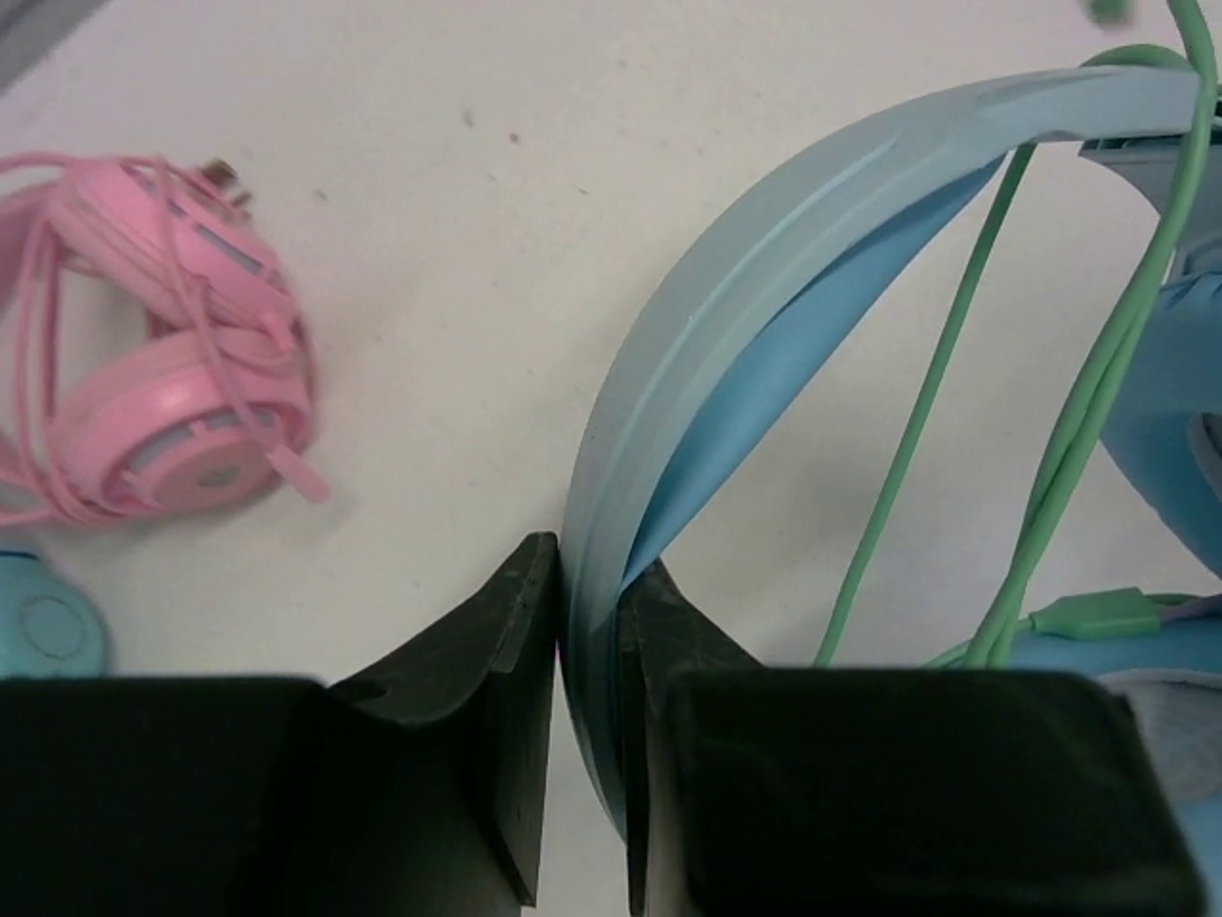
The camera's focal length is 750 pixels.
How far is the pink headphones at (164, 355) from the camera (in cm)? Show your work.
Actual size ~ 15.0 cm
Endpoints: (164, 163), (164, 512)
Size in the image = 512 - 163 = 349 px
Distance = focal length * actual size / size in the image = 750 * 15.0 / 349 = 32.2 cm
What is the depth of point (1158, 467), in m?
0.17
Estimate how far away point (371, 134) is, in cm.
39.7
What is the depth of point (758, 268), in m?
0.10
